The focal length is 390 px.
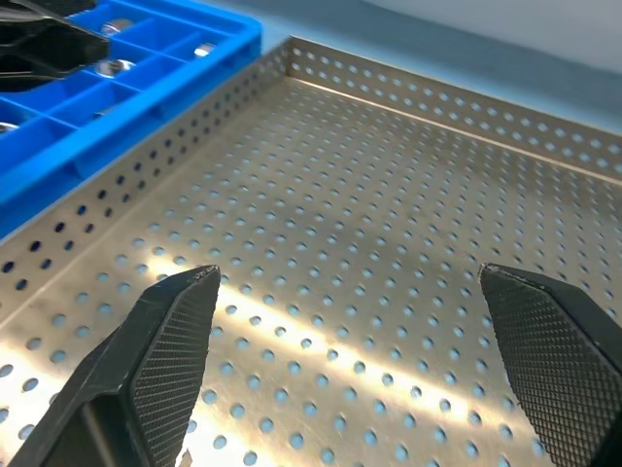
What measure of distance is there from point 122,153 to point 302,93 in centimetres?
21.3

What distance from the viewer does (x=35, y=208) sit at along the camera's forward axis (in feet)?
0.701

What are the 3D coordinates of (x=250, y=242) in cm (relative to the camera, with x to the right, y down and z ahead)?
(-3.8, 0.7, 26.6)

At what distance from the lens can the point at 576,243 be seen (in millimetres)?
306

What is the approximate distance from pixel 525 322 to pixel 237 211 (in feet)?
0.742

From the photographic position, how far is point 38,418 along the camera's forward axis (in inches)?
6.93

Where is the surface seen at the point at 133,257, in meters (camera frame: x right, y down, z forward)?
(-0.109, 0.015, 0.245)

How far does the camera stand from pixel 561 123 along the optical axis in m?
0.350

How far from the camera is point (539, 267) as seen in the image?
0.286 metres

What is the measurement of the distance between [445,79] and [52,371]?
0.486m

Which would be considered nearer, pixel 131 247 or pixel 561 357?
pixel 561 357

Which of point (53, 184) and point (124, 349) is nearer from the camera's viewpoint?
point (124, 349)

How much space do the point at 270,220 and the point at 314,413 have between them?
137 mm

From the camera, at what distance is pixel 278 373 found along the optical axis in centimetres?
20.6

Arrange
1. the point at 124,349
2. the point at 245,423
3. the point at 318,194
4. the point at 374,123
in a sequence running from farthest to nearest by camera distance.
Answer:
the point at 374,123 > the point at 318,194 > the point at 245,423 > the point at 124,349

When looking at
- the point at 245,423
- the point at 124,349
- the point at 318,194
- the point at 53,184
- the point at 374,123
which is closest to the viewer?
the point at 124,349

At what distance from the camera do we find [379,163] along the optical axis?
0.342m

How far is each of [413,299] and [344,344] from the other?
0.059m

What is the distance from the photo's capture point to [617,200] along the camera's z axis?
34.5 cm

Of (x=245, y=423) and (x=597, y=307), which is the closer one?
(x=597, y=307)

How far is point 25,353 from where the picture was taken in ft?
0.639

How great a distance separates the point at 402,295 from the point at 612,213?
0.765 ft

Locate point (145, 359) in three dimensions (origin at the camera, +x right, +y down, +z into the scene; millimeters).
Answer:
(-26, 20, 62)
